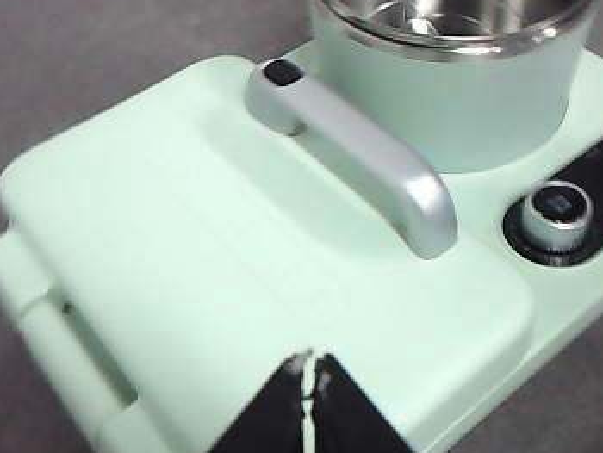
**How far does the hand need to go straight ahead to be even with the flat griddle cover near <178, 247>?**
That'd be 24 centimetres.

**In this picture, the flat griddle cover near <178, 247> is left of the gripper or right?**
Looks like left.

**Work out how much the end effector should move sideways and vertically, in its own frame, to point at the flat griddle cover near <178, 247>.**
Move the gripper 6 centimetres left and 9 centimetres down.

